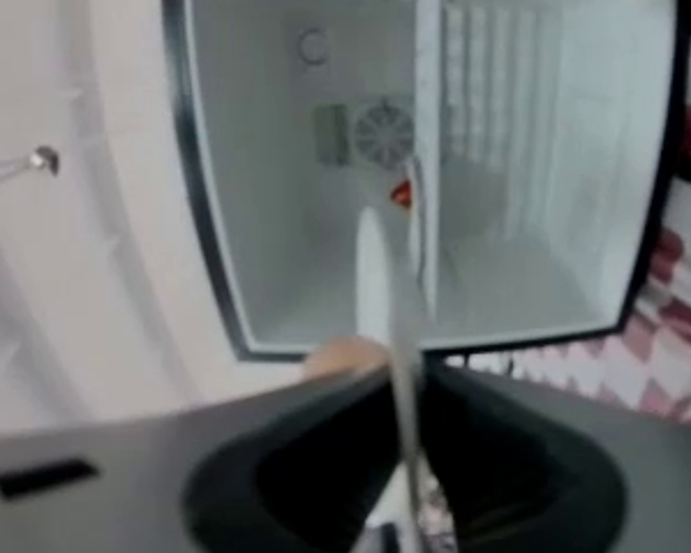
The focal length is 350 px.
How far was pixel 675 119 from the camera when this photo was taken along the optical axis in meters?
0.209

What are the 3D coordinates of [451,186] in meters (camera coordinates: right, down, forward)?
(0.153, -0.128, 0.473)

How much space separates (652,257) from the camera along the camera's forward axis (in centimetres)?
29.7

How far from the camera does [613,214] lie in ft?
0.998

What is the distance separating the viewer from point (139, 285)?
3.563m

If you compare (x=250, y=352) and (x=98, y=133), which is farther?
(x=98, y=133)

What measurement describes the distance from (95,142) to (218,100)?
3473mm

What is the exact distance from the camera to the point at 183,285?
12.553 feet

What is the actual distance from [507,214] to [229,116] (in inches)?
16.03

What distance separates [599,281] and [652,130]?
18.7 centimetres

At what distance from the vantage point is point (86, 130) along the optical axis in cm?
265.4

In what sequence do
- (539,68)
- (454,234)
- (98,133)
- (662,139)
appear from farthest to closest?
(98,133), (454,234), (539,68), (662,139)

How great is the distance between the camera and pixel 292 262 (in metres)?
0.475

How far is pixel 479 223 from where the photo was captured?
1.637ft

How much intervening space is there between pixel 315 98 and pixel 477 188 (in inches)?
10.44

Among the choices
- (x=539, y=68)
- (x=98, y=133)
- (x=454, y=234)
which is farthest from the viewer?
(x=98, y=133)

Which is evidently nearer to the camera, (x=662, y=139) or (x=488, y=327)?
(x=662, y=139)

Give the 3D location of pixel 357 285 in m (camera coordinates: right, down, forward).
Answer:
(0.014, 0.012, 0.447)

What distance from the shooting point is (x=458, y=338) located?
1.174 feet

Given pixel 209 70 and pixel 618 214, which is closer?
pixel 209 70

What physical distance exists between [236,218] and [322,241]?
218 millimetres

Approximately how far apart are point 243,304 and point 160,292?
4.011 metres

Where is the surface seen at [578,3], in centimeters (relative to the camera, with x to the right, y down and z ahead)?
(26.0, -30.3, 25.9)
